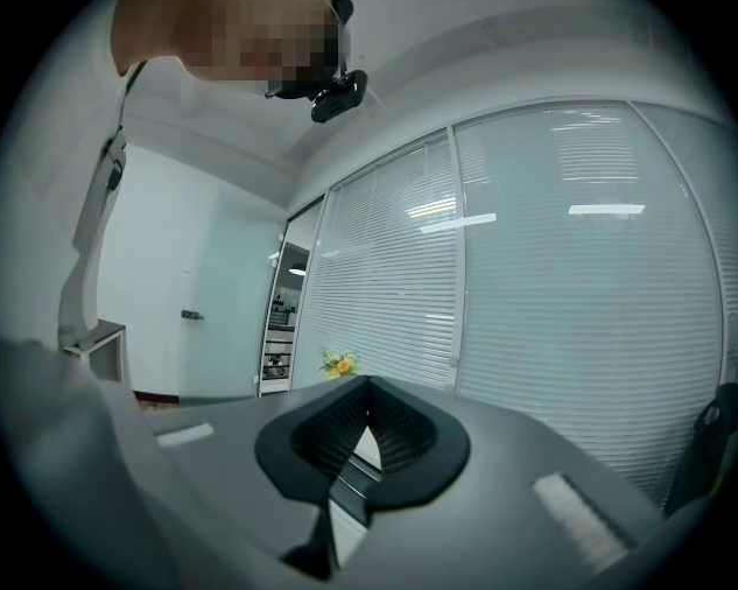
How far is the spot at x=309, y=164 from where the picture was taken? Maybe 201.8 centimetres.
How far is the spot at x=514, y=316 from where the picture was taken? Maybe 45.1 centimetres.
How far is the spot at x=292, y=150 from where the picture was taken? Maybe 201.5 centimetres.
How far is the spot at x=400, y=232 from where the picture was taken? Maybe 83.9 centimetres.
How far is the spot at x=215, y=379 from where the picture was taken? Maybe 142.4 centimetres.
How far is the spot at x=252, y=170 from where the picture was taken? Maybe 175.8 centimetres.
